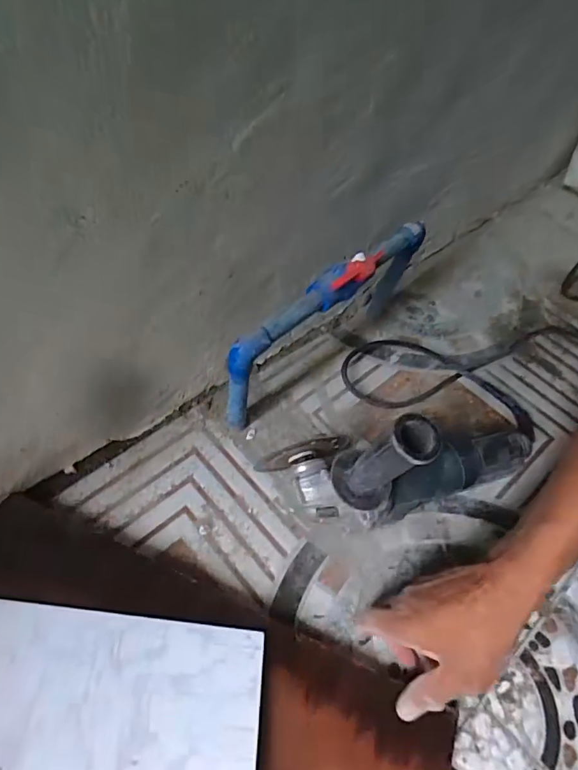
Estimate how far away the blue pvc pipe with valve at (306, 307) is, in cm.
54.7
